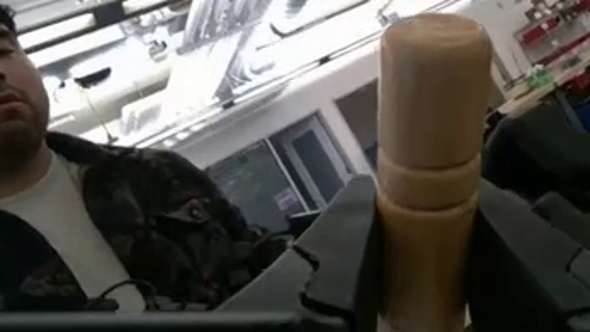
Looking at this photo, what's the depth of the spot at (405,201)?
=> Close to 84 millimetres.
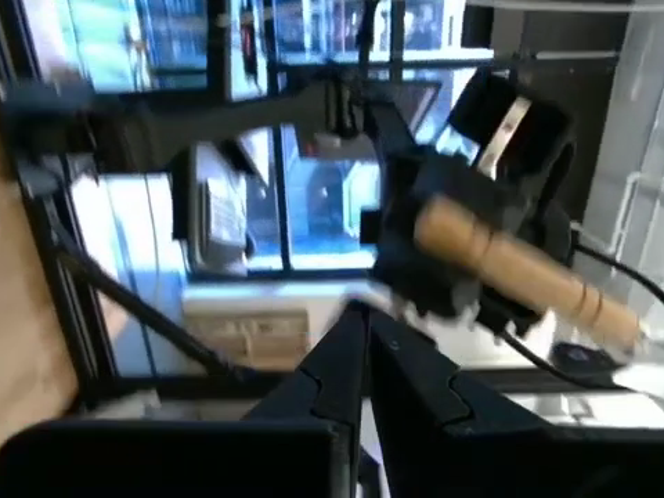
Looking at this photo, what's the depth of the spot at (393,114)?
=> Close to 525 millimetres.
